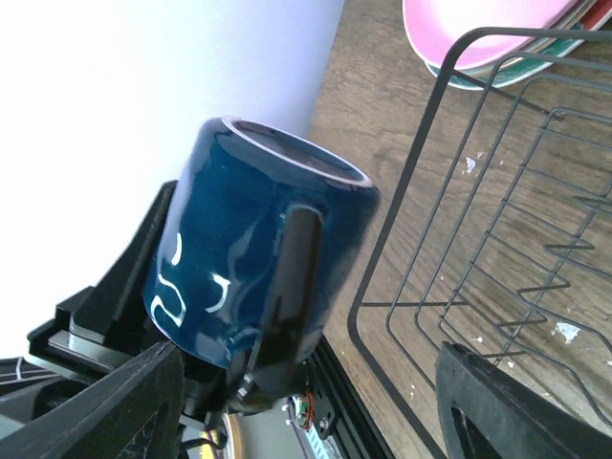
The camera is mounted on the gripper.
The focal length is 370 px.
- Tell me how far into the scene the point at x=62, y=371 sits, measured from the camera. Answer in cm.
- 17.5 centimeters
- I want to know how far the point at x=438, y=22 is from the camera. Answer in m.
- 0.358 meters
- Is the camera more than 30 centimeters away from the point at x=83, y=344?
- nope
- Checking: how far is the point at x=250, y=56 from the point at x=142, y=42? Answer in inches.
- 6.6 inches
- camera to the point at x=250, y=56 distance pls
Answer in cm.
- 62.3 centimeters
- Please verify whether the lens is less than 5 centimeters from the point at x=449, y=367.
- nope
